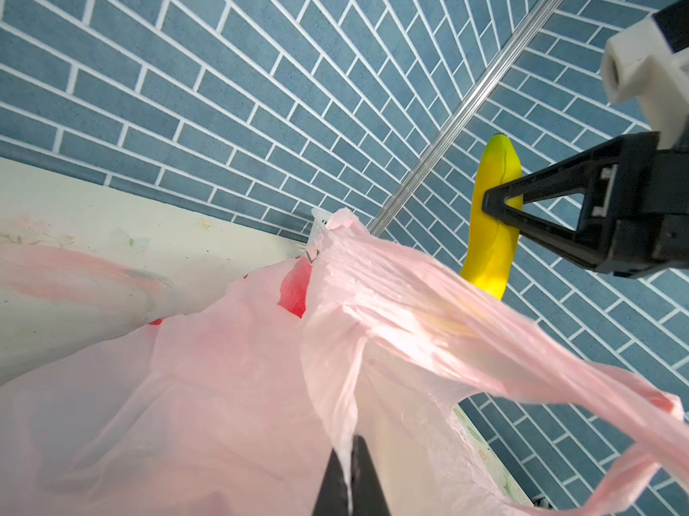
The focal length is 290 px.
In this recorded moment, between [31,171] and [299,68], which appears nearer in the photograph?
[31,171]

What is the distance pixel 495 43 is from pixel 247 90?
1.969 ft

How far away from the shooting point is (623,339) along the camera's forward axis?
0.533 metres

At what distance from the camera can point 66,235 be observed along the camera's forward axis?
13.39 inches

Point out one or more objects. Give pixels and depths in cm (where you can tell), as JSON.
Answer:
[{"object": "banana", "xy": [495, 156], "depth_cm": 21.1}, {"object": "plastic bag", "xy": [213, 402]}]

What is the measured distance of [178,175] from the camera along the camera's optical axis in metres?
0.513

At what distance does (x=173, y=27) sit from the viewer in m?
0.401

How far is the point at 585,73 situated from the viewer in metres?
0.634

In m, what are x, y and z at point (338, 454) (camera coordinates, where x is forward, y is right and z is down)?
(0.077, -0.002, 0.051)

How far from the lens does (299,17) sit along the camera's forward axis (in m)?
0.469

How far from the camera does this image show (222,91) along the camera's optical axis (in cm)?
47.4

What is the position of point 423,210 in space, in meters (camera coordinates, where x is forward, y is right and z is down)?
(0.833, 0.226, -0.123)

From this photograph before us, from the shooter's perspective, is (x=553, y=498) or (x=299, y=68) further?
(x=553, y=498)

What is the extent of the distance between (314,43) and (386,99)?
0.666 feet

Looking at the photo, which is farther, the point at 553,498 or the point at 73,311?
the point at 553,498

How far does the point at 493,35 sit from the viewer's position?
69.0 centimetres

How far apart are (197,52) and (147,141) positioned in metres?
0.143

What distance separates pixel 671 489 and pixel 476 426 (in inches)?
12.83
